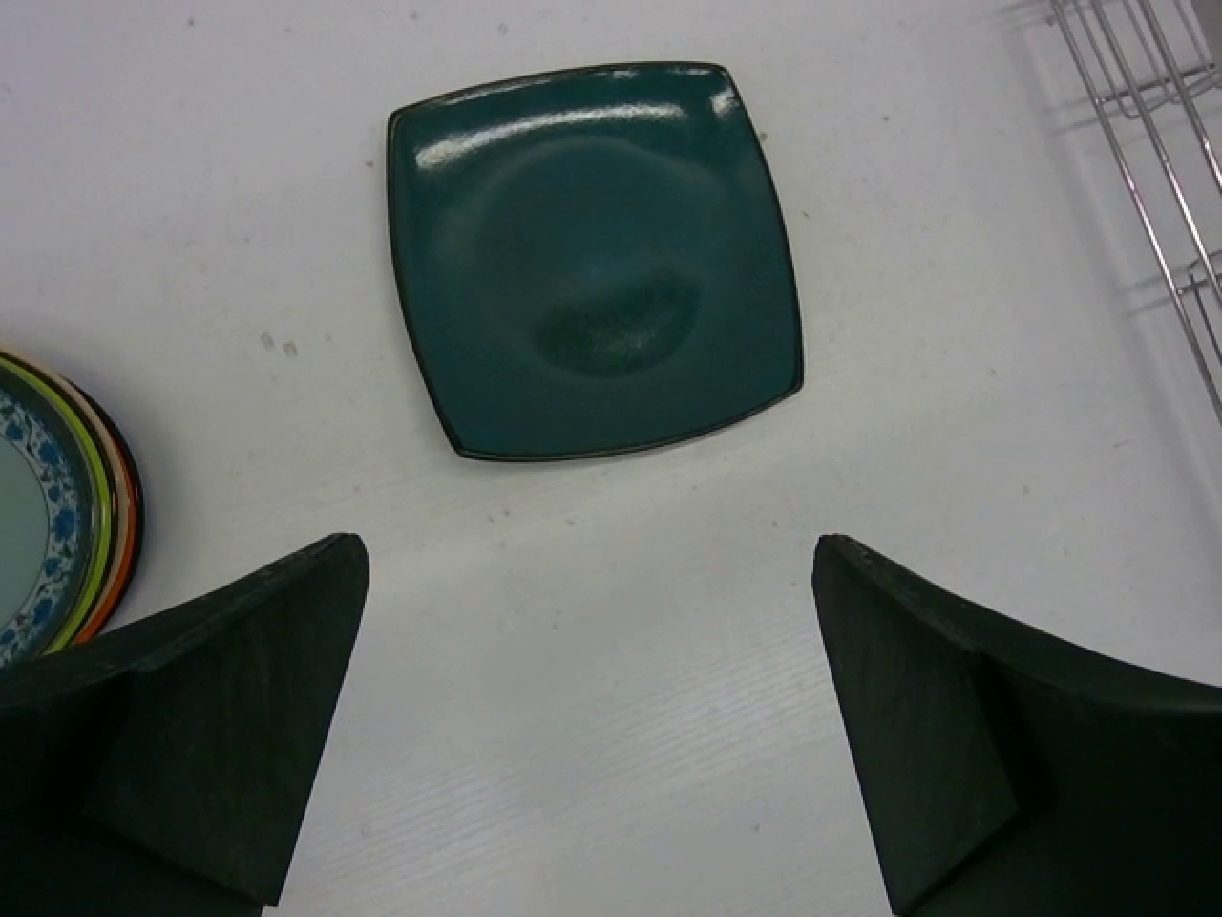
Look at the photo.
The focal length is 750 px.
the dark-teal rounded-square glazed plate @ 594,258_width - 0.19 metres
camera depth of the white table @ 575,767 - 0.35 metres
